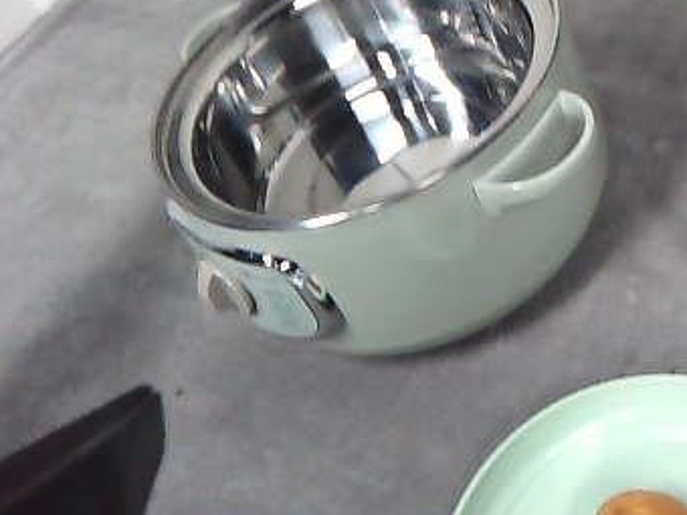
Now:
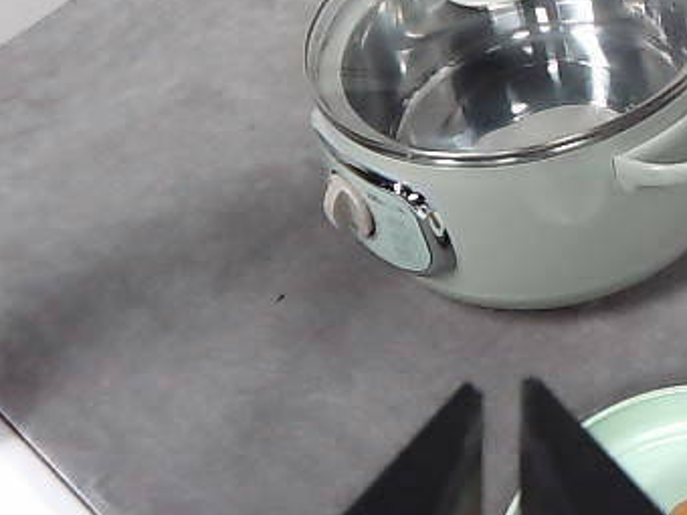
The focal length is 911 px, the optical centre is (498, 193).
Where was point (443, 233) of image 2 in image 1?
[324, 294]
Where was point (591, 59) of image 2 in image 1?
[442, 93]
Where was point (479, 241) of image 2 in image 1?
[364, 294]
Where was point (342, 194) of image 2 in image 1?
[214, 278]
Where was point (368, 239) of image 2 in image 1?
[252, 316]
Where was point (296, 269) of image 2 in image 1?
[191, 360]
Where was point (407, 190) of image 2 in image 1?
[278, 261]
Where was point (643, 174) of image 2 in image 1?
[504, 195]
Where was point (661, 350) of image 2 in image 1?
[564, 359]
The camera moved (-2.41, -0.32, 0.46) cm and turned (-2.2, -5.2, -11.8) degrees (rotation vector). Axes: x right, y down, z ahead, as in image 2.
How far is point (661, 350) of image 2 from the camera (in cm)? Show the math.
In image 1: (564, 359)
Lens distortion: small
Corrected for the turn = (564, 359) rotated by (2.2, 5.2, 11.8) degrees = (615, 343)
Parallax in x = 615 - 661 = -46 px
Pixels from centre = 615 - 498 = 117 px
Depth = (focal length · move right - pixels from centre · move ahead) / parallax = (911 · (-2.41) - 117 · 0.46) / (-46) = (-2195.51 - 53.82) / (-46) = -2249.33 / (-46) = 48.9 cm
